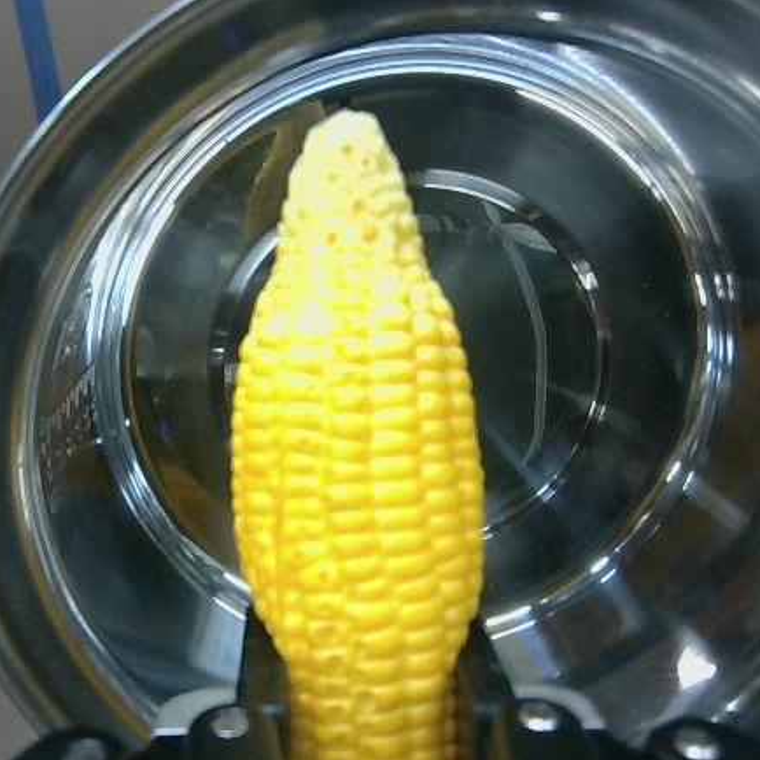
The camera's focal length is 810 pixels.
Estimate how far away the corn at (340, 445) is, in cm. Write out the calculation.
Real span ≈ 4.1 cm
Opposite edges: (232, 449), (479, 442)
Span in the image = √((479 - 232)² + (449 - 442)²) = 247 px
Distance = focal length × real span / span in the image = 810 × 4.1 / 247 = 13.4 cm
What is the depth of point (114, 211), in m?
0.179
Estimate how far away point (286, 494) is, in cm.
12.9
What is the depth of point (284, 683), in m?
0.130
